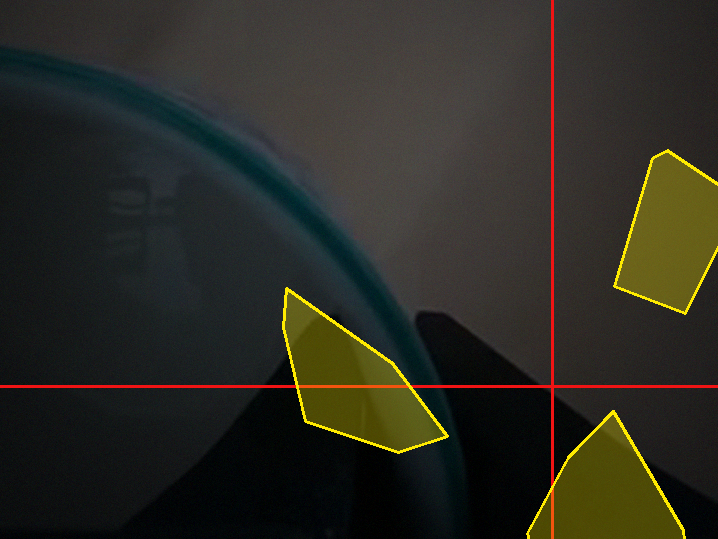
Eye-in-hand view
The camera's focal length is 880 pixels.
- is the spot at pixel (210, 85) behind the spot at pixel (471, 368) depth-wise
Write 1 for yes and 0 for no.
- 1
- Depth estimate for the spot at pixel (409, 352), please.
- 0.078 meters
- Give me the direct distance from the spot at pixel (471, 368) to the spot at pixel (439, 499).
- 0.017 meters
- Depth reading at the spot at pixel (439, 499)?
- 0.078 meters
